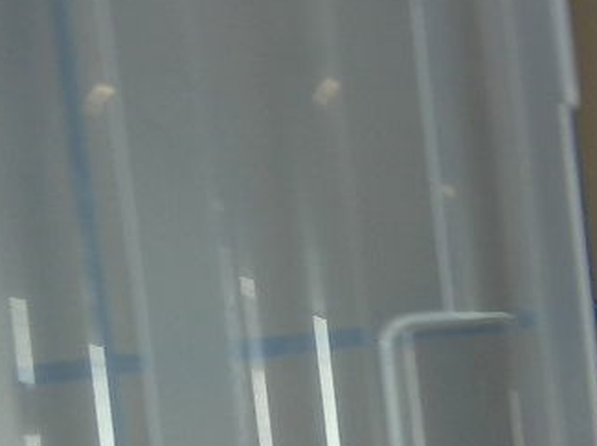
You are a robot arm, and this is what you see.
Work out how far the spot at (63,15) is from the spot at (482,35). Answer in centimetres. Reply in plain English.
That's roughly 20.4 centimetres.
How far is the spot at (265,37) from the spot at (484,76), in centimetres? Reply in plain English.
approx 10.8 centimetres
depth of the spot at (4,413)
Answer in centimetres. Reply in plain English.
It's 41.1 centimetres away.
depth of the spot at (173,366)
Answer in centimetres. Reply in plain English.
Depth: 41.6 centimetres.
